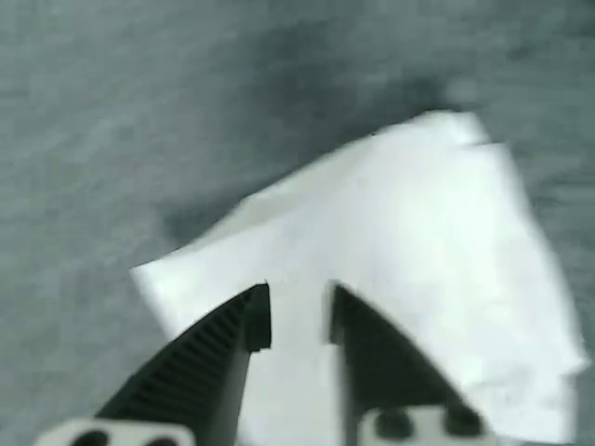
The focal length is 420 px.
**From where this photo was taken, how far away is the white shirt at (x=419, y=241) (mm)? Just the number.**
215

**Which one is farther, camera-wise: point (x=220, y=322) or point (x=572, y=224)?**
point (x=572, y=224)

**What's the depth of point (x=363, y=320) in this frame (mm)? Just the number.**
113

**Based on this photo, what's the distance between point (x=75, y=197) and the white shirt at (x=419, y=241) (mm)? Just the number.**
181

